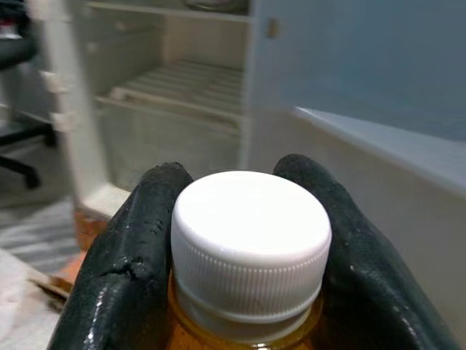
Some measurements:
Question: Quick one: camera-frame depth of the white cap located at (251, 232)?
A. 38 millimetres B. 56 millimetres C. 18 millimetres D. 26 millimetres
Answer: B

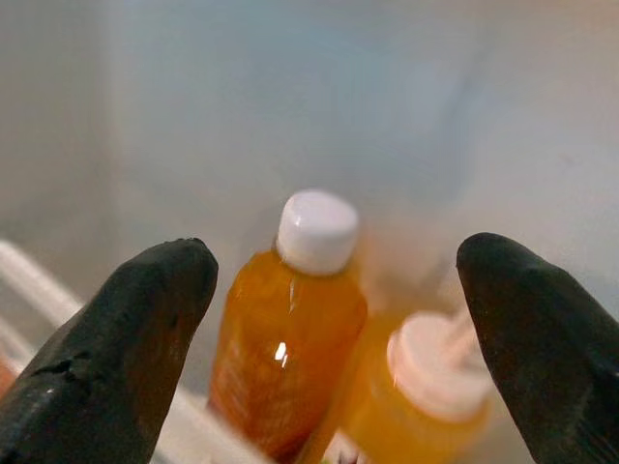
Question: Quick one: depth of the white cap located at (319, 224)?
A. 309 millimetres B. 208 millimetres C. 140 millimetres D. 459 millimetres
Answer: C

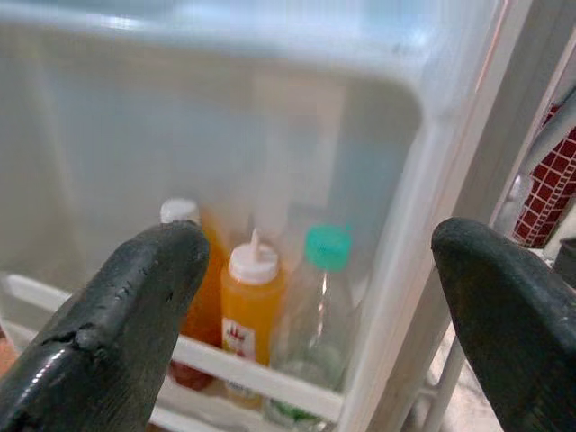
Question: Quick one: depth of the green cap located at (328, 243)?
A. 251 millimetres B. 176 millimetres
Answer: A

